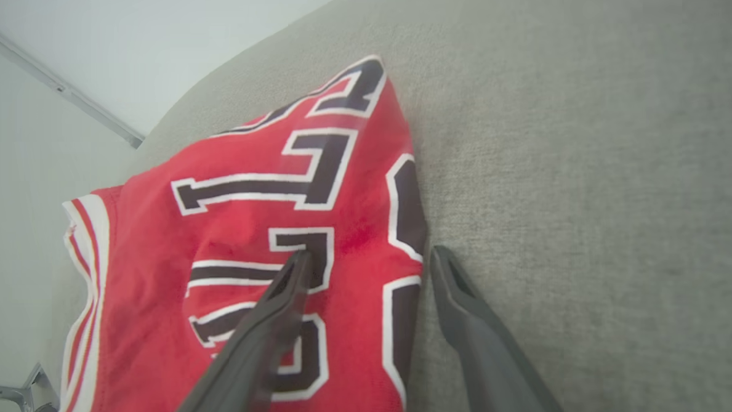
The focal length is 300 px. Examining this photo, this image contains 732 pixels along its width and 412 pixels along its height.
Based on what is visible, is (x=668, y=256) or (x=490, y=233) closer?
(x=668, y=256)

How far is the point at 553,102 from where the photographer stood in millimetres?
111

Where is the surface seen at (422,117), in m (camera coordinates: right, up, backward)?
(0.026, 0.041, -0.145)

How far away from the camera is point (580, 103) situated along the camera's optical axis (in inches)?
4.10

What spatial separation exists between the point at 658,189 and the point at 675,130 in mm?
20

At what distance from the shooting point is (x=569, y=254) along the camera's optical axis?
8.0cm

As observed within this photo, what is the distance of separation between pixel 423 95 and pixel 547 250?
0.098 meters

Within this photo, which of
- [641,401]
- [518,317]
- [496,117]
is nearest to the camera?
[641,401]

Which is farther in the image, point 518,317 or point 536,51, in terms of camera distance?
point 536,51

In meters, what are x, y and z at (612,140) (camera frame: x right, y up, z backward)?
(0.074, 0.020, -0.090)

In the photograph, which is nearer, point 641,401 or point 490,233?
point 641,401

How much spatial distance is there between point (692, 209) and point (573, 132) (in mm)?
40

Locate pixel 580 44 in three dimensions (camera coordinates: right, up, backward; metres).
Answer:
(0.083, 0.063, -0.120)

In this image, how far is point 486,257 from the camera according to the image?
9.2 centimetres

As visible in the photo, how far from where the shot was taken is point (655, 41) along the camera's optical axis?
10.1cm

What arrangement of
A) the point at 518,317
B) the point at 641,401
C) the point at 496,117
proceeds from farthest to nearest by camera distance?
the point at 496,117
the point at 518,317
the point at 641,401

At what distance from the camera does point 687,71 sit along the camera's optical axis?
0.088 m

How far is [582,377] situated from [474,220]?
5.2 cm

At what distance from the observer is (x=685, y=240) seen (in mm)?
67

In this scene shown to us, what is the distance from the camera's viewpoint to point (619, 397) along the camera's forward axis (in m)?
0.059

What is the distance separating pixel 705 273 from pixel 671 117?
47 millimetres

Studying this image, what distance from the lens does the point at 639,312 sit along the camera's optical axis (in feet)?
0.212

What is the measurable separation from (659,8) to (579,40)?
2.6 cm
